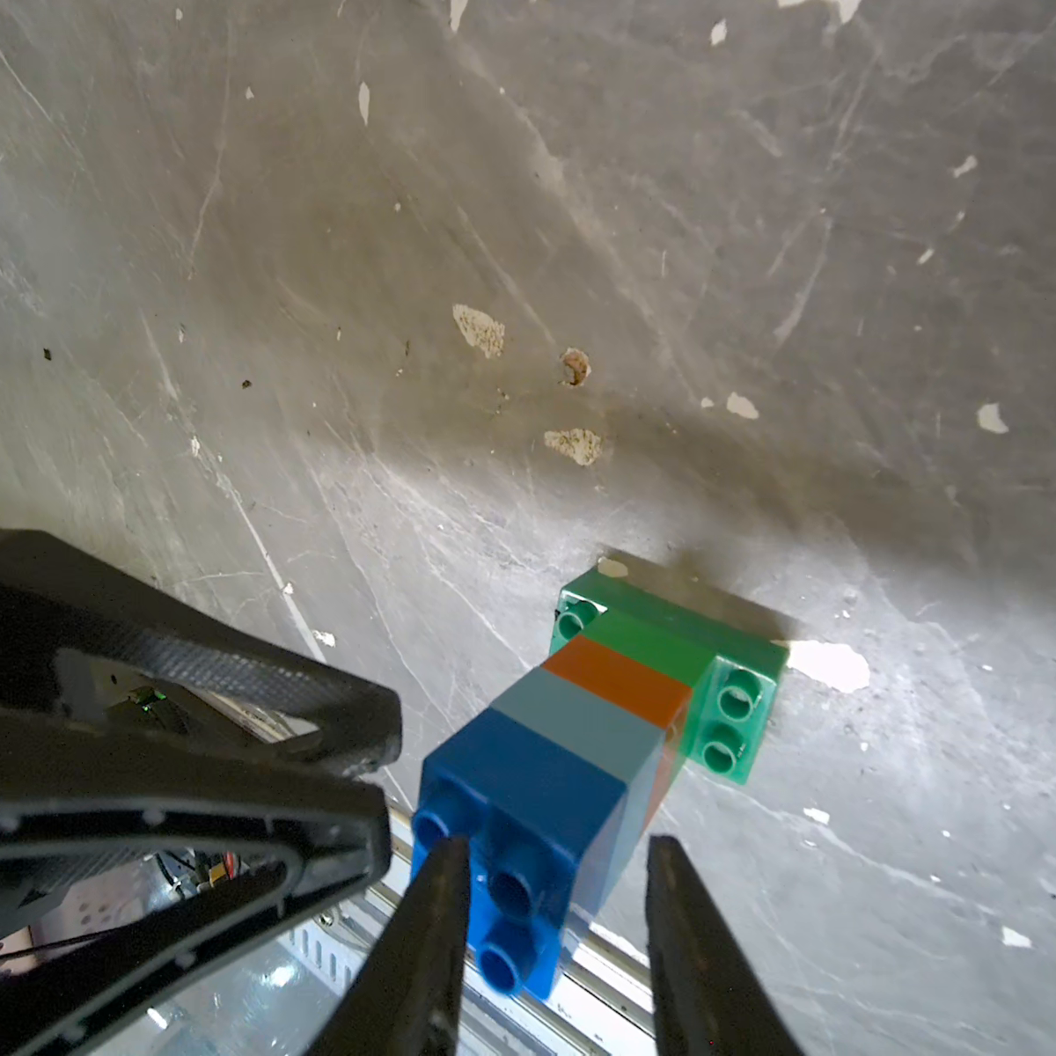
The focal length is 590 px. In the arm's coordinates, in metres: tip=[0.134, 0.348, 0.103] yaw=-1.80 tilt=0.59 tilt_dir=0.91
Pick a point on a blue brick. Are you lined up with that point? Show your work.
Blue brick: pixel (510, 789)
Where the gripper would land: (560, 852)
Error right in the picture ≈ -0.012 m
Error up in the picture ≈ 0.006 m
Picture right, in the arm's axes = (cos(yaw), sin(yaw)) = (cos(-1.80), sin(-1.80)) = (-0.227, -0.974)
Picture up, in the arm's axes = (-sin(yaw), cos(yaw)) = (0.974, -0.227)
Move = error right × picture right + error up × picture up = -0.012 × (-0.227, -0.974) + 0.006 × (0.974, -0.227) = (0.009, 0.010) m
New position = tip + move = (0.134, 0.348) + (0.009, 0.010) = (0.143, 0.358) m
Distance to move = √(0.009² + 0.010²) = 0.013 m
Lined up (within 0.02 m)? 0.013 < 0.02, so yes
